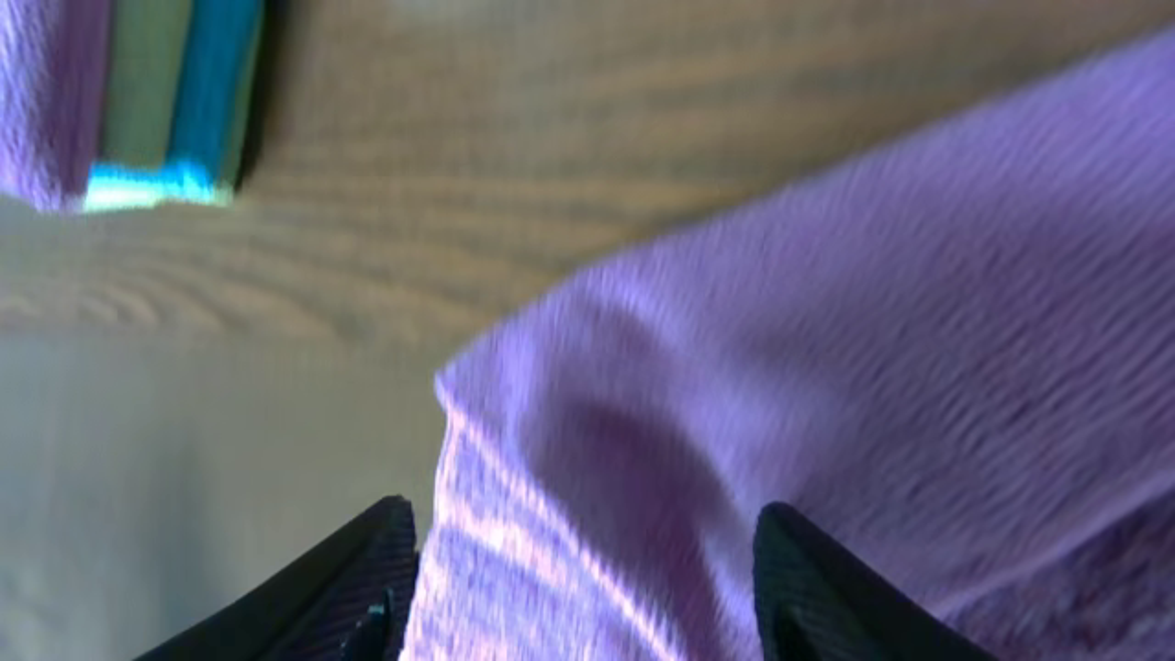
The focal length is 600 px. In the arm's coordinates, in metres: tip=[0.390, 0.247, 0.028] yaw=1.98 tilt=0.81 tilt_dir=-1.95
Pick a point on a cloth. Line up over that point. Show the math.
Cloth: pixel (874, 355)
Spot straight below the gripper: (671, 515)
Offset right in the image ≈ 0.037 m
Offset up in the image ≈ 0.031 m
Image right, in the arm's axes = (cos(yaw), sin(yaw)) = (cos(1.98), sin(1.98)) = (-0.398, 0.917)
Image up, in the arm's axes = (-sin(yaw), cos(yaw)) = (-0.917, -0.398)
Move = offset right × image right + offset up × image up = 0.037 × (-0.398, 0.917) + 0.031 × (-0.917, -0.398) = (-0.043, 0.022) m
Target = tip + move = (0.390, 0.247) + (-0.043, 0.022) = (0.347, 0.269) m
Length of the move = √((-0.043)² + 0.022²) = 0.048 m
Lined up before the move (within 0.02 m)? 0.048 ≥ 0.02, so no
